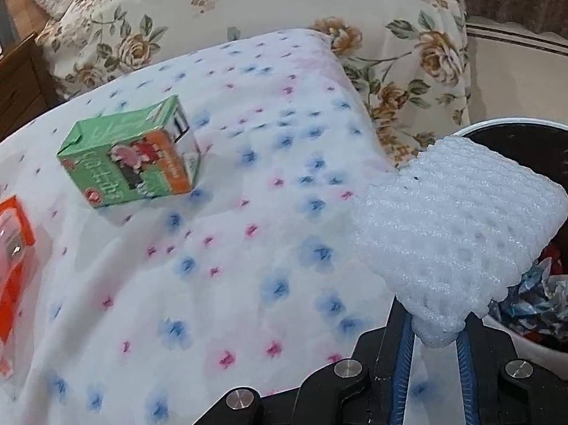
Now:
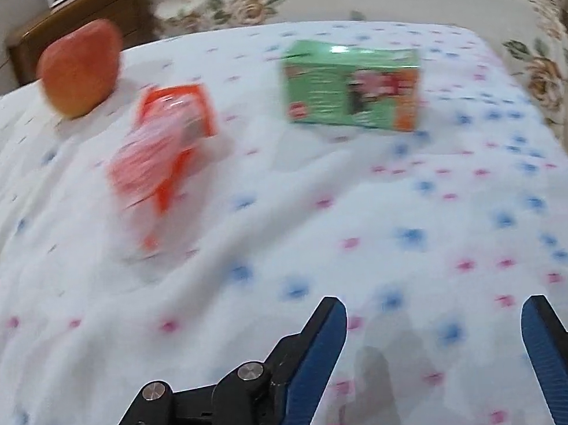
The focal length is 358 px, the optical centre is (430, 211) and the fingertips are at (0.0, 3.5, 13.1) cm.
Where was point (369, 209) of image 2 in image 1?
[140, 303]
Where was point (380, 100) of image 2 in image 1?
[145, 169]
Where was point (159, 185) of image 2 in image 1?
out of view
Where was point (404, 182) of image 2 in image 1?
[171, 263]
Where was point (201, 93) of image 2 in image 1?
[17, 204]
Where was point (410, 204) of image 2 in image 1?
[175, 291]
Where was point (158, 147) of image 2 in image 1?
out of view
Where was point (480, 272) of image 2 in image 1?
[242, 365]
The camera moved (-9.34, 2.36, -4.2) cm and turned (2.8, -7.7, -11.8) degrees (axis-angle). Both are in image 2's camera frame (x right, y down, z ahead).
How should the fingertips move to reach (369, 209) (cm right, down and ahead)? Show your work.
Same point in image 1: (140, 303)
Lens distortion: too large to triangulate
Estimated depth ≈ 18.0 cm
Right of the camera = (x − centre x) × depth / focal length = (369 − 430) × 18.0 / 358 = -3.1 cm
Down from the camera = (y − centre y) × depth / focal length = (209 − 211) × 18.0 / 358 = -0.1 cm
From the fingertips = (right, down, depth) − fingertips = (-3.1, -0.1, 18.0) − (0.0, 3.5, 13.1) = (-3.1, -3.6, 4.9) cm
If I closed now, would that point be between the fingertips? no
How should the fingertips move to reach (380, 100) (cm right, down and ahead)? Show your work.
Same point in image 1: (145, 169)
Lens distortion: too large to triangulate
Estimated depth ≈ 20.9 cm
Right of the camera ≈ -3.0 cm
Down from the camera ≈ -6.7 cm
From the fingertips = (right, down, depth) − fingertips = (-3.0, -6.7, 20.9) − (0.0, 3.5, 13.1) = (-3.0, -10.2, 7.8) cm
If I closed now, would that point be between the fingertips? no
